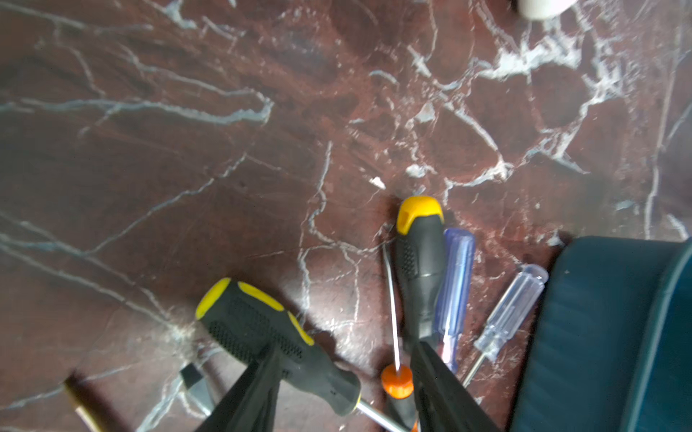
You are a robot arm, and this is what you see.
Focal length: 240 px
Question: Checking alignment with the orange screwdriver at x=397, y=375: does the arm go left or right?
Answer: right

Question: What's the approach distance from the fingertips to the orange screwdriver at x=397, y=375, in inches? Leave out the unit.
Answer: 0.9

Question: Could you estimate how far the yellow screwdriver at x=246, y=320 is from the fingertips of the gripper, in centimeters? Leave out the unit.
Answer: 4.0

